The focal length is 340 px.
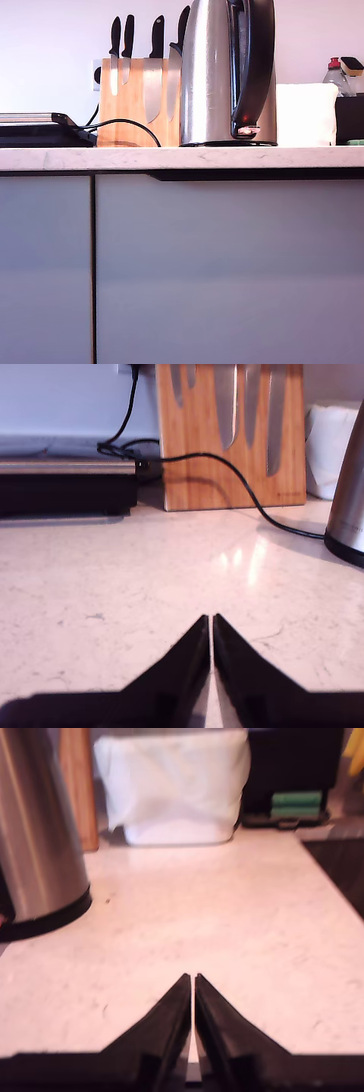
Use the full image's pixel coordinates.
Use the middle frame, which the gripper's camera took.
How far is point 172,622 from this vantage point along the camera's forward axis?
303 mm

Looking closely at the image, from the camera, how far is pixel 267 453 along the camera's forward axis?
63.1cm

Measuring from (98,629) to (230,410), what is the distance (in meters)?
0.46

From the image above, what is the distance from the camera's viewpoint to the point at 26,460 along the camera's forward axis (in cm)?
45.7

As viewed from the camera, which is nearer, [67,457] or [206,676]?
[206,676]

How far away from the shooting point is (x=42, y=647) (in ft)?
0.88

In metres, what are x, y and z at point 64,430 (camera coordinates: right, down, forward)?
(-0.226, -0.224, 0.687)

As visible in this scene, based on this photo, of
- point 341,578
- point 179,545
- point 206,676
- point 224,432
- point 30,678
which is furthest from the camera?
point 224,432

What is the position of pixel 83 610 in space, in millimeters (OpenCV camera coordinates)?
(-89, 59, 316)

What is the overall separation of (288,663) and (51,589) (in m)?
0.23

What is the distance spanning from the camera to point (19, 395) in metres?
0.65

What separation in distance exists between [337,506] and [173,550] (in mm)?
221

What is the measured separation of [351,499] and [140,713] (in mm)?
422

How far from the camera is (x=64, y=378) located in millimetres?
655

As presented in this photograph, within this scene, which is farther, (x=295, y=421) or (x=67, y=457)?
(x=295, y=421)

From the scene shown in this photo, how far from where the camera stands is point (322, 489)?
69.6 centimetres

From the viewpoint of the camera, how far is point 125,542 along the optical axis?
46.5 cm

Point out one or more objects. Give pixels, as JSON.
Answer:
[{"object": "black cord", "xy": [246, 485]}]
